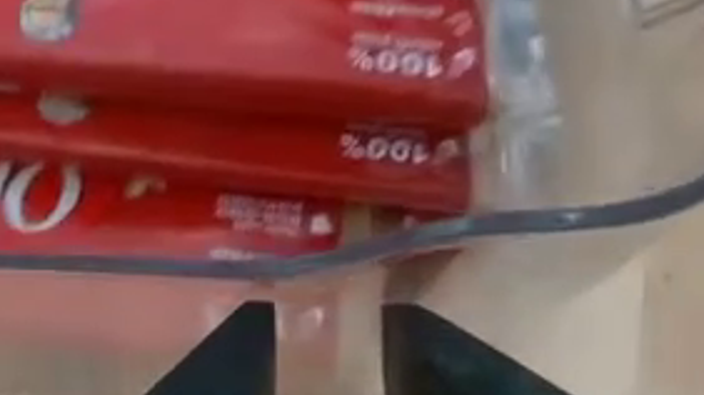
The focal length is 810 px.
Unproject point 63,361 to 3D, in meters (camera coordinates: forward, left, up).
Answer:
(0.166, 0.061, -0.035)

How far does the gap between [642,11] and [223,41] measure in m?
0.139

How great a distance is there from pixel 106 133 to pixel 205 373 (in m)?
0.076

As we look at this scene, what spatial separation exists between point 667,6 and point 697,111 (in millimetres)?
35

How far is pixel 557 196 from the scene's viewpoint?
0.204 m

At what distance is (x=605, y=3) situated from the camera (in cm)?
23.4

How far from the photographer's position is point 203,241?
0.148 m

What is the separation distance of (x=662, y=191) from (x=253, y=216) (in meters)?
0.108

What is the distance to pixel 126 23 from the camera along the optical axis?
5.61 inches

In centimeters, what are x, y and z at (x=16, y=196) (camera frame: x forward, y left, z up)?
(14.5, 6.3, 0.0)

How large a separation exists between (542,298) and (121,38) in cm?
11.0

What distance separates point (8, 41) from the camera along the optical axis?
0.138 metres

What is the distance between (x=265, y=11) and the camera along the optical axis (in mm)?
147

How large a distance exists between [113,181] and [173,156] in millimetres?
14

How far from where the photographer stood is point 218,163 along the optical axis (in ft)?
0.473

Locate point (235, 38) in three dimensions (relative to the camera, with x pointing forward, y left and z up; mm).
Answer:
(143, 21, 28)

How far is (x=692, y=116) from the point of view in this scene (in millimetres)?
216

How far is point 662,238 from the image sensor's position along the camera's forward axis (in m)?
0.199
